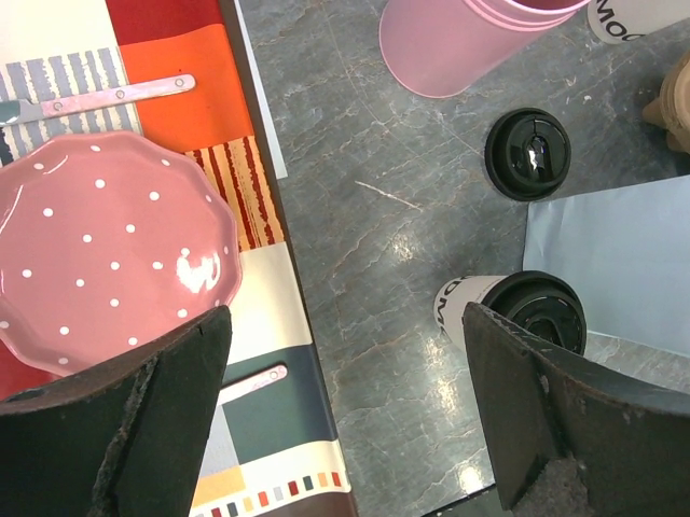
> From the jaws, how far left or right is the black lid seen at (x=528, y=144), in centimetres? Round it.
17 cm to the right, more or less.
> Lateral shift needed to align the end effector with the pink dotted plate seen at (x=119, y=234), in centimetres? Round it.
Approximately 18 cm to the left.
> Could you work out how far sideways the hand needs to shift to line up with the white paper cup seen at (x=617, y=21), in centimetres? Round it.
Should be 25 cm to the right.
